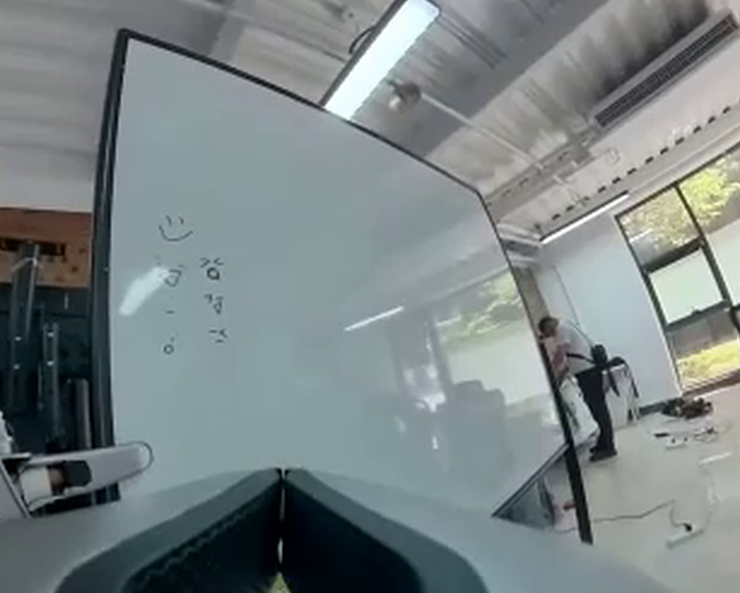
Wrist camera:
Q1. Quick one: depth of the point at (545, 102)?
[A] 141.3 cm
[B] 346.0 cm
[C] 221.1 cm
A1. [C]

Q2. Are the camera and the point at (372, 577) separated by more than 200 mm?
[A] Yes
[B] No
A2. [B]

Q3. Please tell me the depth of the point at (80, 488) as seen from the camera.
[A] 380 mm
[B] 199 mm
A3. [B]

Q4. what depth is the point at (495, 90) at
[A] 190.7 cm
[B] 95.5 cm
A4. [A]

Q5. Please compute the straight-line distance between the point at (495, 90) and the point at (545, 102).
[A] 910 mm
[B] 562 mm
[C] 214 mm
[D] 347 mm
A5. [B]

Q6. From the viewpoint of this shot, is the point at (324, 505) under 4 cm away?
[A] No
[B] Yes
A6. [A]

